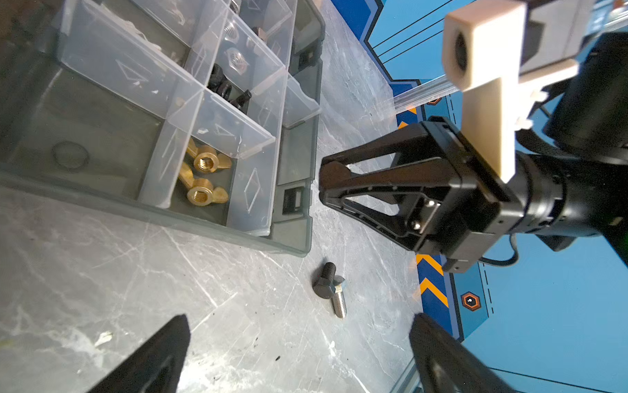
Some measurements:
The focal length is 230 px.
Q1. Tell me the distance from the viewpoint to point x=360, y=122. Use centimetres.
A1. Point x=360, y=122 sits about 50.3 centimetres away.

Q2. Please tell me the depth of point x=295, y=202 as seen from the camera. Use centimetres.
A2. It's roughly 23.5 centimetres from the lens.

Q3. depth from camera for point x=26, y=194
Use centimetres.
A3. It's 11.0 centimetres away.

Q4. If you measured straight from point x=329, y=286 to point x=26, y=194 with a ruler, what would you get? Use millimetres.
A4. approx 254 millimetres

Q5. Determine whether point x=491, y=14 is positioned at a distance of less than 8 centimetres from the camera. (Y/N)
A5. N

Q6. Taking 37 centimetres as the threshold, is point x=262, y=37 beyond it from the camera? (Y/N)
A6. N

